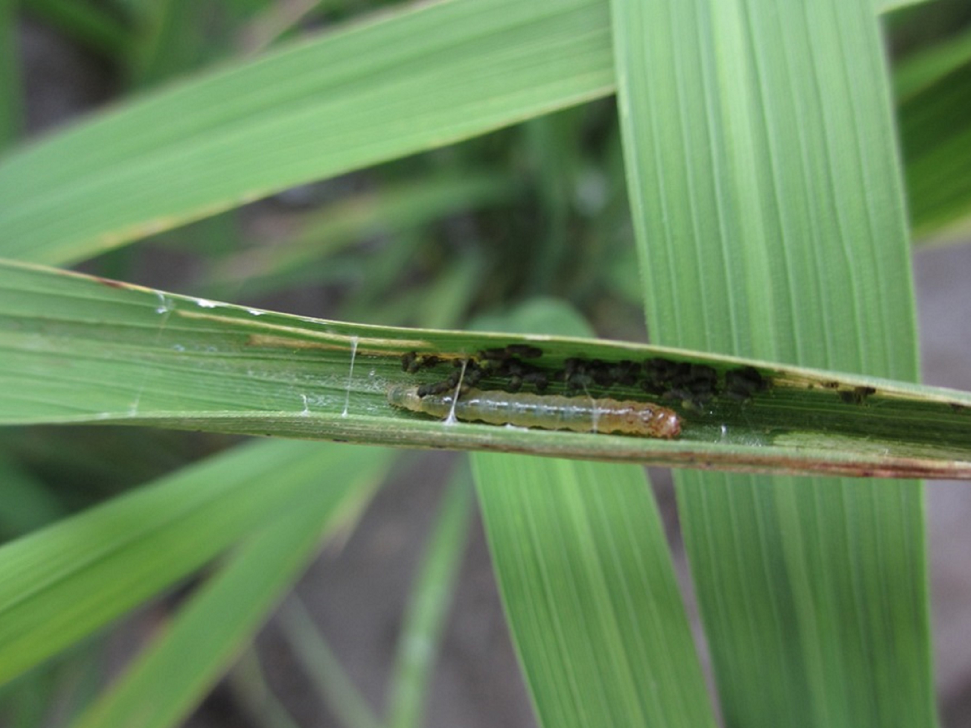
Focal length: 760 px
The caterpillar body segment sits 4.9 cm from the camera.
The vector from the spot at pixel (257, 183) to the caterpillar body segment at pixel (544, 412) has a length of 2.9 cm.
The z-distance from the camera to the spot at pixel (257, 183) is 5.8 cm.
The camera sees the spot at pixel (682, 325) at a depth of 5.1 cm.
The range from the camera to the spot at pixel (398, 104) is 5.7 cm.
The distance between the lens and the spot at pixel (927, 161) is 6.8 cm.
